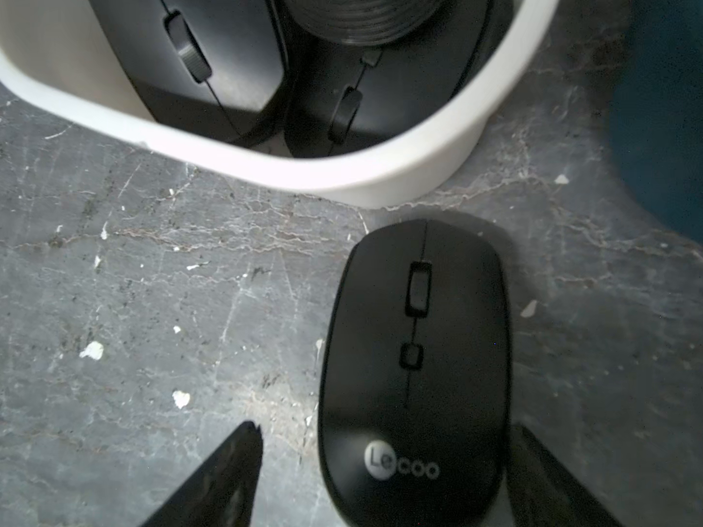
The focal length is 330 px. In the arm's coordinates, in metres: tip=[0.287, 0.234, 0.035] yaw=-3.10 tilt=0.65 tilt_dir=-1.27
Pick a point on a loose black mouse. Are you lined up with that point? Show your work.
Loose black mouse: at (417, 364)
Going straight down, the gripper lands at: (387, 438)
Error right in the image ~ 0.009 m
Error up in the image ~ 0.020 m
Image right, in the arm's axes = (cos(yaw), sin(yaw)) = (cos(-3.10), sin(-3.10)) = (-0.999, -0.042)
Image up, in the arm's axes = (-sin(yaw), cos(yaw)) = (0.042, -0.999)
Move = error right * image right + error up * image up = 0.009 * (-0.999, -0.042) + 0.020 * (0.042, -0.999) = (-0.008, -0.020) m
Goal = tip + move = (0.287, 0.234) + (-0.008, -0.020) = (0.279, 0.214) m
Length of the move = sqrt((-0.008)**2 + (-0.020)**2) = 0.022 m
Lined up (within 0.02 m)? 0.022 >= 0.02, so no
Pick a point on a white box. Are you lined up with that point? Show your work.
White box: at (290, 178)
Going straight down, the gripper lands at: (387, 438)
Error right in the image ~ -0.012 m
Error up in the image ~ 0.059 m
Image right, in the arm's axes = (cos(yaw), sin(yaw)) = (cos(-3.10), sin(-3.10)) = (-0.999, -0.042)
Image up, in the arm's axes = (-sin(yaw), cos(yaw)) = (0.042, -0.999)
Move = error right * image right + error up * image up = -0.012 * (-0.999, -0.042) + 0.059 * (0.042, -0.999) = (0.014, -0.058) m
Goal = tip + move = (0.287, 0.234) + (0.014, -0.058) = (0.301, 0.176) m
Length of the move = sqrt(0.014**2 + (-0.058)**2) = 0.060 m
Lined up (within 0.02 m)? 0.060 >= 0.02, so no
